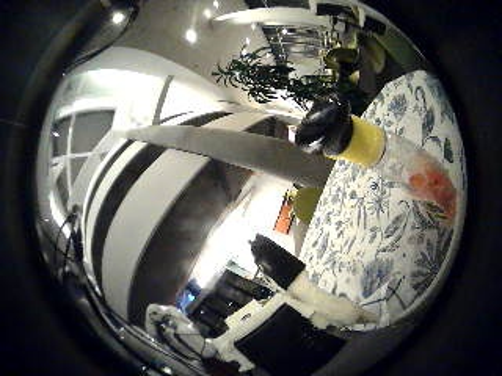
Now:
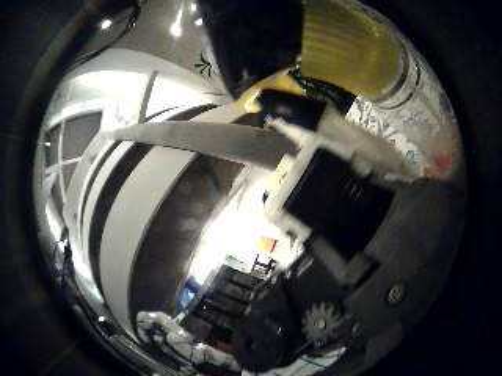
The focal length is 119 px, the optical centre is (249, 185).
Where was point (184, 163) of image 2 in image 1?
[196, 167]
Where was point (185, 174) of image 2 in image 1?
[198, 178]
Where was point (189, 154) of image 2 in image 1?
[201, 158]
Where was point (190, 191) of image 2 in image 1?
[201, 195]
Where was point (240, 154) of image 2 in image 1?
[251, 161]
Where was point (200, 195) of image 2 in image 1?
[209, 199]
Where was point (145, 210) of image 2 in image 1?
[155, 209]
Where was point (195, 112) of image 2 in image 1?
[208, 118]
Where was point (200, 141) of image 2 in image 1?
[212, 147]
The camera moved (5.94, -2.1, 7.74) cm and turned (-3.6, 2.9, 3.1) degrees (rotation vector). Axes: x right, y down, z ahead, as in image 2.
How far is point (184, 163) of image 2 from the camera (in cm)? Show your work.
Same point in image 1: (196, 167)
Lens distortion: too large to triangulate
Depth by eye: about 192.9 cm
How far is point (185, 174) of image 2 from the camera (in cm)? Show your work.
Same point in image 1: (198, 178)
Lens distortion: small
Corrected for the turn = (198, 178) rotated by (3.6, -2.9, -3.1) degrees = (190, 173)
Parallax in x = 190 - 185 = 5 px, too small to triangulate
Depth by eye: about 190.1 cm
